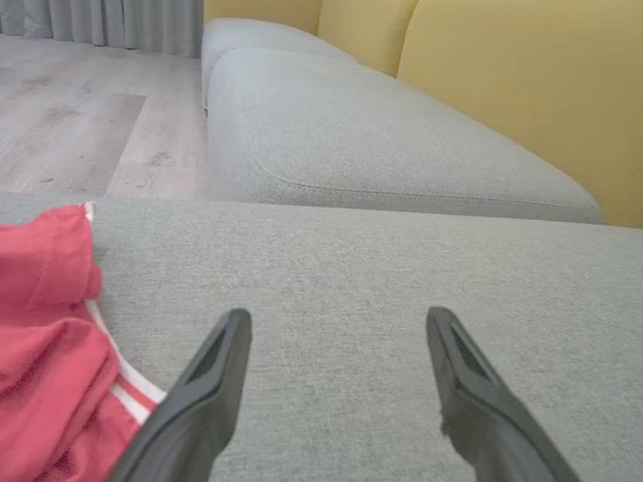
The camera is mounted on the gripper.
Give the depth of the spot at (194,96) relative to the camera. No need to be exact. around 229 centimetres
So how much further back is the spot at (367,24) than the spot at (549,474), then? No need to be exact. around 178 centimetres
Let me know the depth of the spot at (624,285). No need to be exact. around 30 centimetres
